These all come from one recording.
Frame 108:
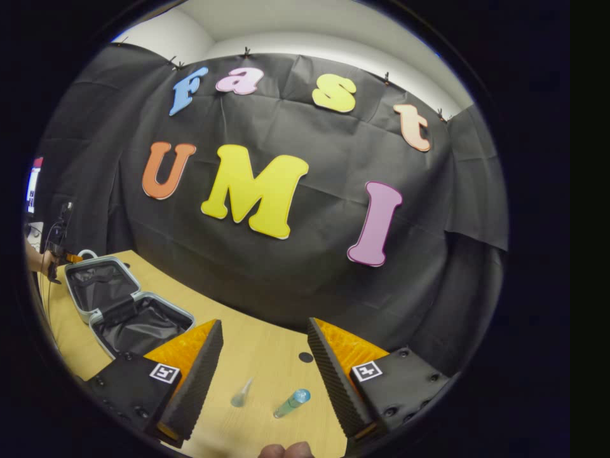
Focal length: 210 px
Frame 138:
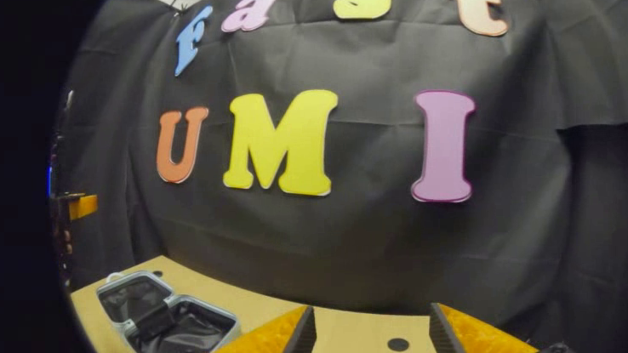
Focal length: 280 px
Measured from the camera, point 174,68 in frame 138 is 30.4 inches away.
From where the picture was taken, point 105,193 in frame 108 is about 21.1 inches away.
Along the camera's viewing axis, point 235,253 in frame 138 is 31.5 inches out.
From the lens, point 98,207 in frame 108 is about 20.9 inches away.
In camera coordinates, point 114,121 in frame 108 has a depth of 18.9 inches.
